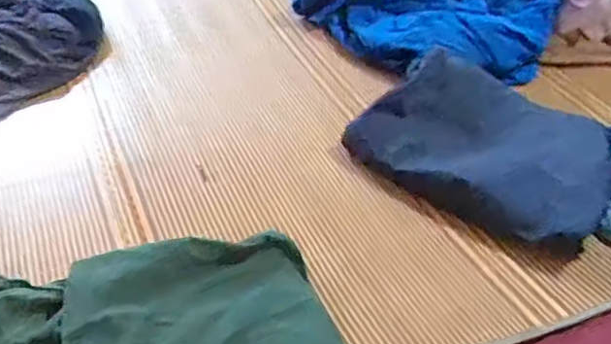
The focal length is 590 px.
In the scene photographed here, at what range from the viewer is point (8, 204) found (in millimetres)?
615

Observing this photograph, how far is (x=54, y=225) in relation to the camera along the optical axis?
1.977 feet

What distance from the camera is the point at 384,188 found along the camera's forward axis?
72.0 centimetres

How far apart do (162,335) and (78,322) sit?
0.241 ft

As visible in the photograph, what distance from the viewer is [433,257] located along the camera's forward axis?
0.66 metres

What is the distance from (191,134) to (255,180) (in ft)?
0.38

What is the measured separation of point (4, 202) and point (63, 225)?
0.258ft

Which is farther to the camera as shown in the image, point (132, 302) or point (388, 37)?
point (388, 37)

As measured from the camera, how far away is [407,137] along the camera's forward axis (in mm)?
751

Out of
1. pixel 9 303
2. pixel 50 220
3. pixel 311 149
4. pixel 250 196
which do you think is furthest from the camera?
pixel 311 149

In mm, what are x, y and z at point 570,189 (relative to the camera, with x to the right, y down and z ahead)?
(289, 21, 693)

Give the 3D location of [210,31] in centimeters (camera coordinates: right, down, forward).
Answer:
(-15.9, -22.8, 96.3)

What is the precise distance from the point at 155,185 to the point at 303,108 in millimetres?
259

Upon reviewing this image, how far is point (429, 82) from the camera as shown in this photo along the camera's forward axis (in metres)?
0.79

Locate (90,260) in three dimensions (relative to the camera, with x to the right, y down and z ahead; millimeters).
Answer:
(-198, 81, 513)

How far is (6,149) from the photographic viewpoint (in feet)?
2.22

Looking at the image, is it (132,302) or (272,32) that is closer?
(132,302)

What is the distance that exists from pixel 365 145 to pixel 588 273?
10.88 inches

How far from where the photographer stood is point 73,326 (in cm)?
47.5

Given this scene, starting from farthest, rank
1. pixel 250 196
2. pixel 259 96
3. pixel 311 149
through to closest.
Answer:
pixel 259 96
pixel 311 149
pixel 250 196

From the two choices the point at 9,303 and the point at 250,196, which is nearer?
the point at 9,303

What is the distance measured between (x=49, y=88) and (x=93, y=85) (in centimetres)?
5.9

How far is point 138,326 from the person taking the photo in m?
0.49
